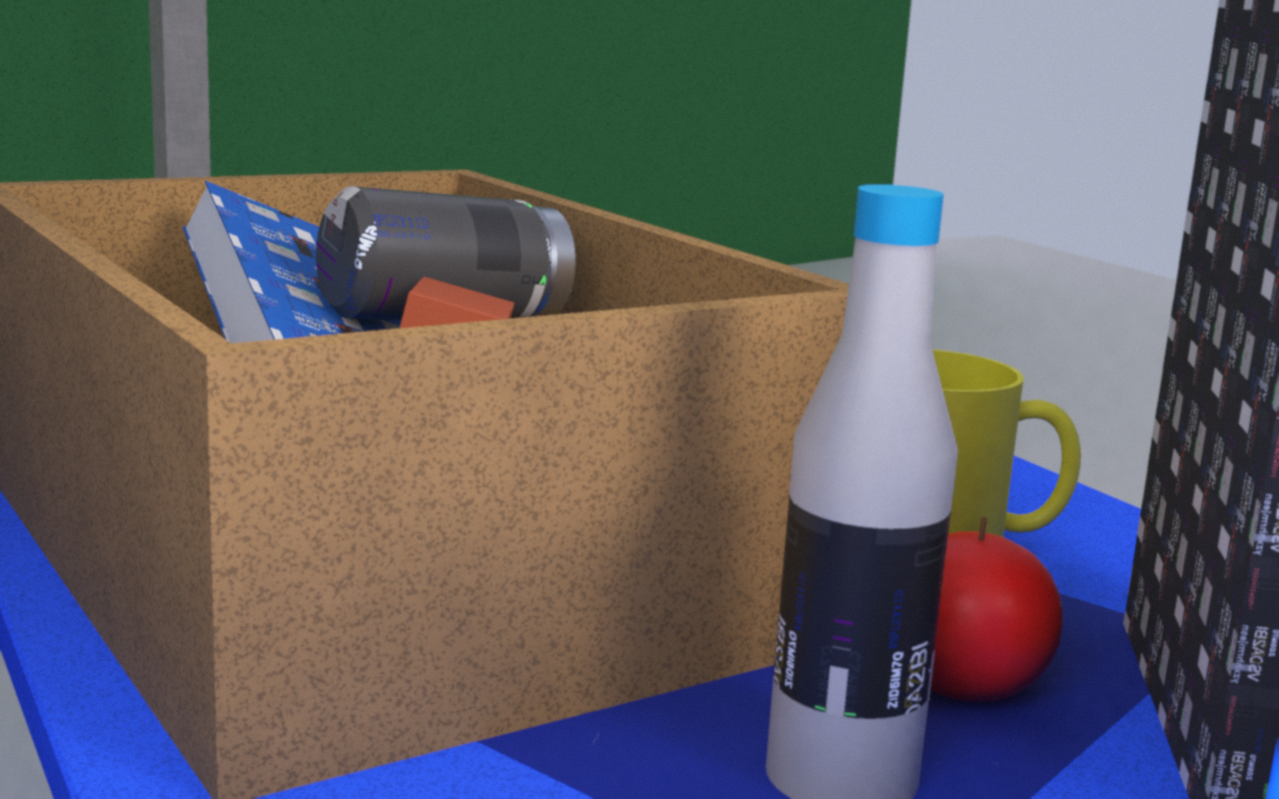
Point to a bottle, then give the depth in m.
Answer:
[867, 526], 0.536 m

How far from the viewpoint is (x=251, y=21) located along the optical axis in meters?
4.110

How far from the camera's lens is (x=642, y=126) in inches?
203.27

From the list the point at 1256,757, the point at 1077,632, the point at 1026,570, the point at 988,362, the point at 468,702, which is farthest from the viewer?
the point at 988,362

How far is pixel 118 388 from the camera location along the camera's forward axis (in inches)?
23.79

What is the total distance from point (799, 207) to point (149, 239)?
16.606 feet

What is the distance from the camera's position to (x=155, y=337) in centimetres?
55.2

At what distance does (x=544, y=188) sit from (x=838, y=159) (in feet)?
4.833

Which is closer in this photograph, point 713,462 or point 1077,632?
point 713,462

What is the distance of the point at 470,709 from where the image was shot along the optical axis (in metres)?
0.600

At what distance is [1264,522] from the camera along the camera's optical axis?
0.532 m

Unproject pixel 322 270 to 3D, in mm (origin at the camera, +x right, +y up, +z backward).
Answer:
(-159, 65, -756)

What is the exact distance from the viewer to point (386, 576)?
56.3 centimetres

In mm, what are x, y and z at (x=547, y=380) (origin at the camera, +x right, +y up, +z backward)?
(-36, 7, -579)

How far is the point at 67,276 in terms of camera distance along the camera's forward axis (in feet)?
2.157

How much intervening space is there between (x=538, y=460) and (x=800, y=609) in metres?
0.116

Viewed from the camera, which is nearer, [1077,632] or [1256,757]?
[1256,757]

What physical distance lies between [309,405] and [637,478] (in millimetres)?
148
